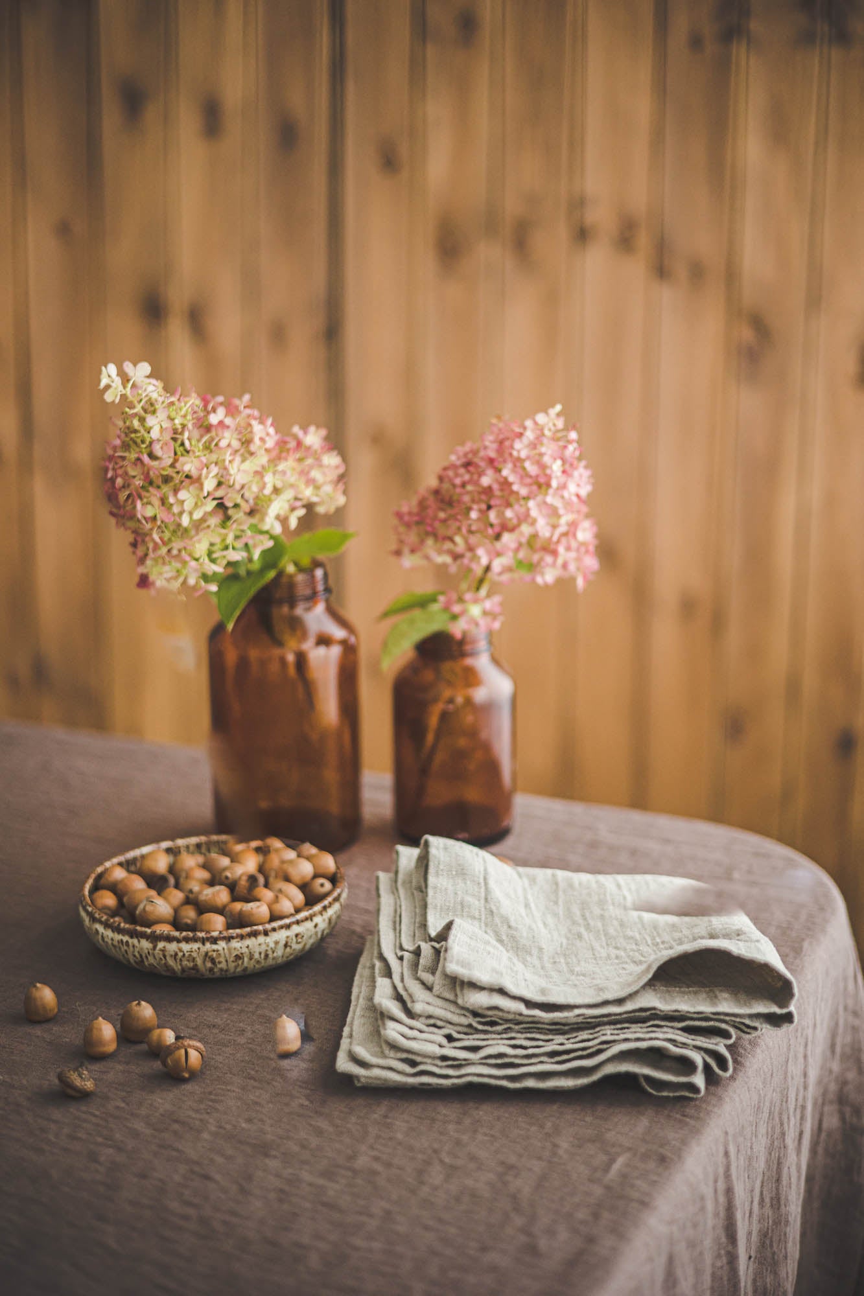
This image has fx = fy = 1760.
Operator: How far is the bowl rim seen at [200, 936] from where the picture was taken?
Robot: It's 93.7 cm away.
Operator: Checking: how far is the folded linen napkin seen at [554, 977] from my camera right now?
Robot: Somewhere near 91.7 cm.
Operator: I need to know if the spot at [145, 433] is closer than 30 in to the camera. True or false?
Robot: False.
